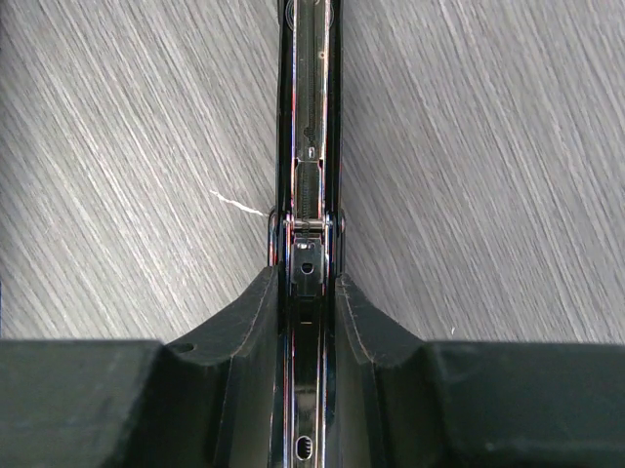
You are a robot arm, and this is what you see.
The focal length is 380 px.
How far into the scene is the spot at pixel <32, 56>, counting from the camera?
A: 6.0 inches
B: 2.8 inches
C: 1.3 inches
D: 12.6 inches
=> A
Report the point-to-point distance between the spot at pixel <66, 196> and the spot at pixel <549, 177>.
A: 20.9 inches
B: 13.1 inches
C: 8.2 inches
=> C
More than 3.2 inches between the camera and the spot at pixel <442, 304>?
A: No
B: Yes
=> B
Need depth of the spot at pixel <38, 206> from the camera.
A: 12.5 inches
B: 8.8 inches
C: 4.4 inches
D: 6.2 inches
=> D
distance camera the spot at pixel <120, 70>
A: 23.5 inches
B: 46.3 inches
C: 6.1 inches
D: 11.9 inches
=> C
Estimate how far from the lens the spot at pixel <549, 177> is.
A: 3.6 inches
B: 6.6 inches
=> B
